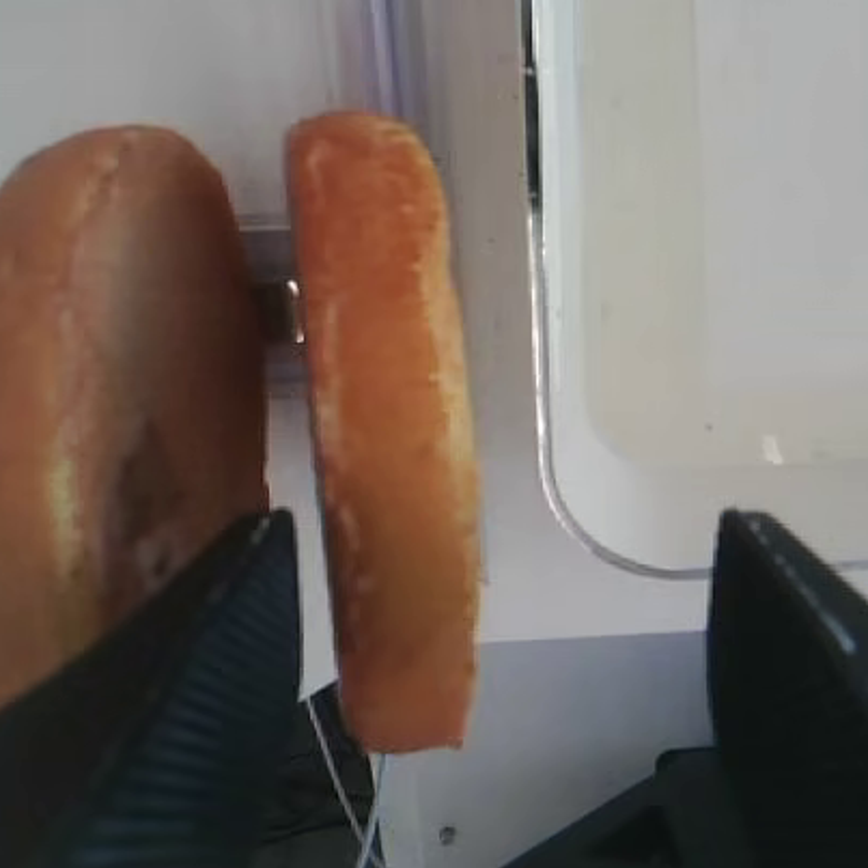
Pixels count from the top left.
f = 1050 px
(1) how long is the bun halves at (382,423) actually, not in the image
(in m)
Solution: 0.082 meters.
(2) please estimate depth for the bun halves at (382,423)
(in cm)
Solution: Estimated at 11.6 centimeters.
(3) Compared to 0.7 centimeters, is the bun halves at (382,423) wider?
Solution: Yep
